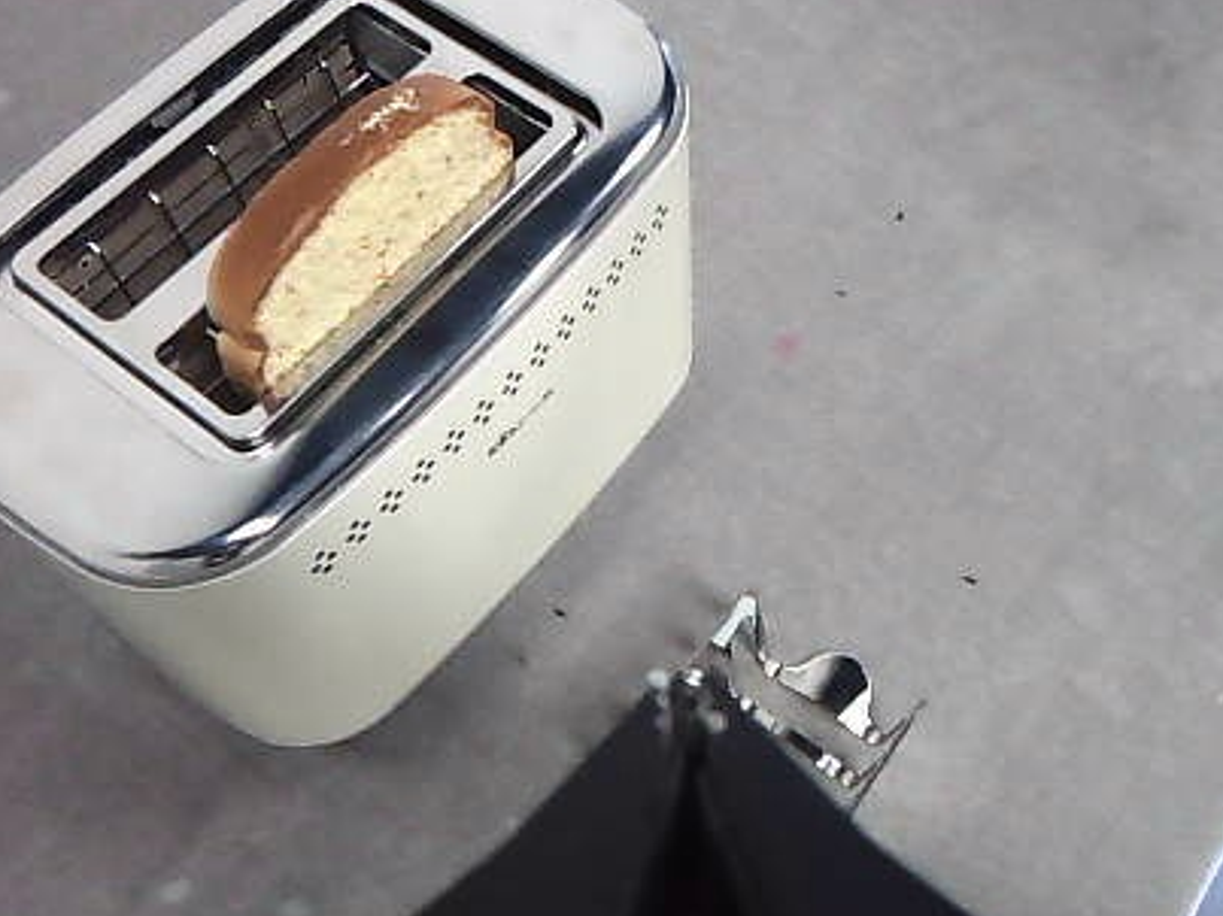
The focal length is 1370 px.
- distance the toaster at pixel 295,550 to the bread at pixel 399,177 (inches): 4.6
